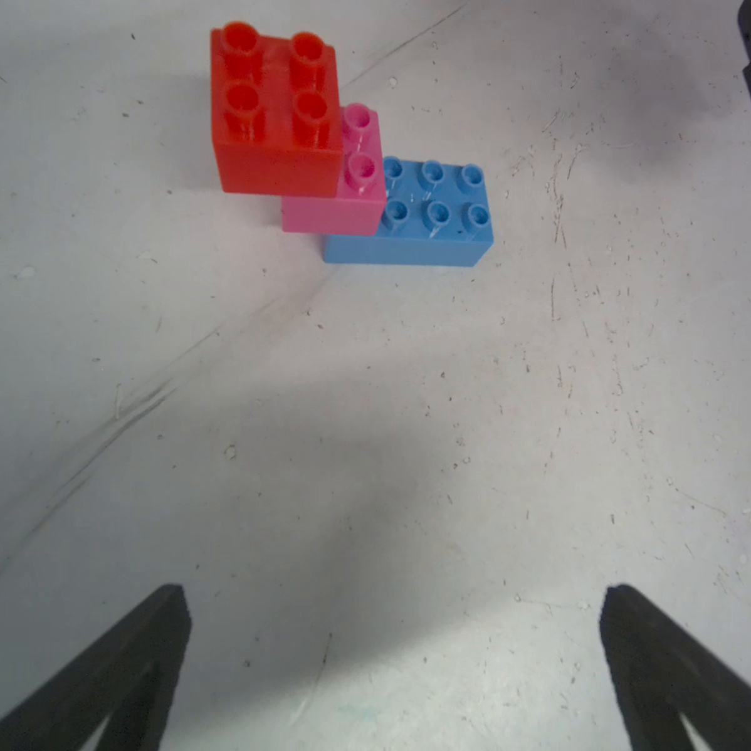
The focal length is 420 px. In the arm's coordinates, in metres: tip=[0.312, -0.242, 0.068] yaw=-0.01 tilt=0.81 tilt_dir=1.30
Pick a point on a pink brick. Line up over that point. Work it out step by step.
Pink brick: at (345, 215)
Spot straight below the gripper: (362, 579)
Offset right in the picture ≈ -0.014 m
Offset up in the picture ≈ 0.104 m
Picture right, in the arm's axes = (cos(yaw), sin(yaw)) = (cos(-0.01), sin(-0.01)) = (1.000, -0.010)
Picture up, in the arm's axes = (-sin(yaw), cos(yaw)) = (0.010, 1.000)
Move = offset right × picture right + offset up × picture up = -0.014 × (1.000, -0.010) + 0.104 × (0.010, 1.000) = (-0.013, 0.104) m
New position = tip + move = (0.312, -0.242) + (-0.013, 0.104) = (0.299, -0.138) m
Distance to move = √((-0.013)² + 0.104²) = 0.105 m
Lined up before the move (within 0.02 m)? 0.105 ≥ 0.02, so no
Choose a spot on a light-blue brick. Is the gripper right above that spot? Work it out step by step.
Light-blue brick: at (437, 228)
Spot straight below the gripper: (362, 579)
Offset right in the picture ≈ 0.020 m
Offset up in the picture ≈ 0.111 m
Picture right, in the arm's axes = (cos(yaw), sin(yaw)) = (cos(-0.01), sin(-0.01)) = (1.000, -0.010)
Picture up, in the arm's axes = (-sin(yaw), cos(yaw)) = (0.010, 1.000)
Move = offset right × picture right + offset up × picture up = 0.020 × (1.000, -0.010) + 0.111 × (0.010, 1.000) = (0.021, 0.111) m
New position = tip + move = (0.312, -0.242) + (0.021, 0.111) = (0.333, -0.131) m
Distance to move = √(0.021² + 0.111²) = 0.113 m
Lined up (within 0.02 m)? 0.113 ≥ 0.02, so no
